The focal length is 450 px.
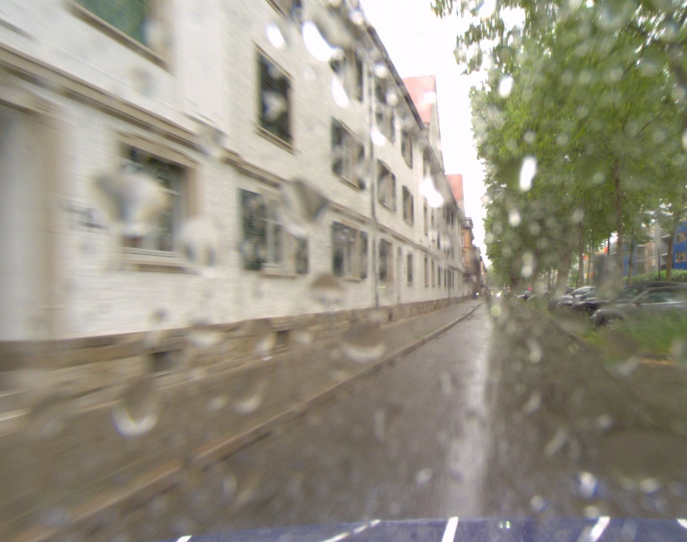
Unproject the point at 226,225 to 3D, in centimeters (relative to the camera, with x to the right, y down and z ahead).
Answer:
(-189, -76, 861)

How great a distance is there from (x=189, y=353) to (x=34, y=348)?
2049 mm

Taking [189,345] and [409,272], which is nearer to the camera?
[189,345]

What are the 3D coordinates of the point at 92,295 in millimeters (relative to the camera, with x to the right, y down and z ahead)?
(-2906, 315, 6380)

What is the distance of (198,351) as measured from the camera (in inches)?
305

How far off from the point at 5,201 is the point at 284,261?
5.41 metres

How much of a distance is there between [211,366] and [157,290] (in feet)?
5.19

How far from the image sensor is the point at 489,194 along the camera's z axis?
122ft

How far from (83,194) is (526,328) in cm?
1488

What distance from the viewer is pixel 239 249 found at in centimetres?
910

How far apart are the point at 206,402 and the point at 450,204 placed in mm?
37211

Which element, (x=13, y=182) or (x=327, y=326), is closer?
(x=13, y=182)

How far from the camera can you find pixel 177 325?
24.7 ft

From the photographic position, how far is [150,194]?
784 cm

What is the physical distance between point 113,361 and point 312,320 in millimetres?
5425

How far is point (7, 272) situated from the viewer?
599 cm

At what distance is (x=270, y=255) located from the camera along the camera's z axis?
10.4 metres

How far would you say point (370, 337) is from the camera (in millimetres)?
13858

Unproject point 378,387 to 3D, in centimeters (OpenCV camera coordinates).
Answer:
(65, 200, 766)

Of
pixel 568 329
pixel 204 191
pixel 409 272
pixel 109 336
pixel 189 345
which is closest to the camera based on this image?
pixel 109 336

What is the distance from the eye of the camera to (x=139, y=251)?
23.9 ft

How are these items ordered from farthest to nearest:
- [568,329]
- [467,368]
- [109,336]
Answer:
[568,329]
[467,368]
[109,336]

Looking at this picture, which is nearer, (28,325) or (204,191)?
(28,325)
